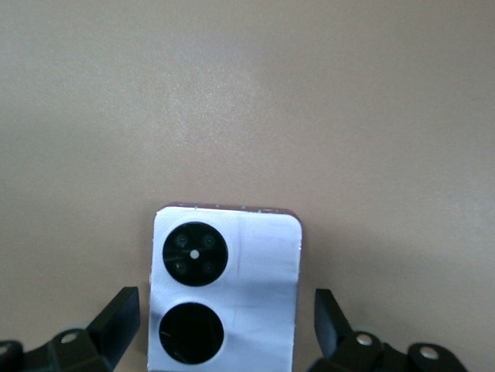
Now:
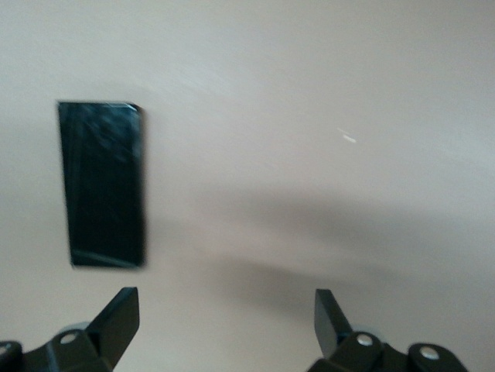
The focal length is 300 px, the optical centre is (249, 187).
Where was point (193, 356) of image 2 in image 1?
out of view
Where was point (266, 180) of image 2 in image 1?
[444, 260]
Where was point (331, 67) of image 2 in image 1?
out of view
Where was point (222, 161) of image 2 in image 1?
[376, 219]
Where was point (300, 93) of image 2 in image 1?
out of view
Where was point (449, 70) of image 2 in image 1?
out of view
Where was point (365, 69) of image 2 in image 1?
out of view
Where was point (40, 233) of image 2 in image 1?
[25, 304]
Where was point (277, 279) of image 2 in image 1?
out of view
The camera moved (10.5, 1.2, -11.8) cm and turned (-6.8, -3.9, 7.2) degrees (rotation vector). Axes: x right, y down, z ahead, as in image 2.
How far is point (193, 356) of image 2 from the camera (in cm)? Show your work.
Match in image 1: out of view, so can't triangulate
Estimated depth ≈ 30.5 cm
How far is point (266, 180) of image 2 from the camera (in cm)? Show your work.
Match in image 1: (444, 260)
Lens distortion: small
Corrected for the turn = (444, 260) rotated by (6.8, 3.9, -7.2) degrees = (476, 199)
Shift in x = 476 - 266 = 210 px
Pixels from centre = 476 - 249 = 227 px
Depth = (focal length * move right - pixels from centre * move ahead) / shift = (300 * 10.5 - 227 * (-11.8)) / 210 = (3150 - (-2678.6)) / 210 = 5828.6 / 210 = 27.8 cm
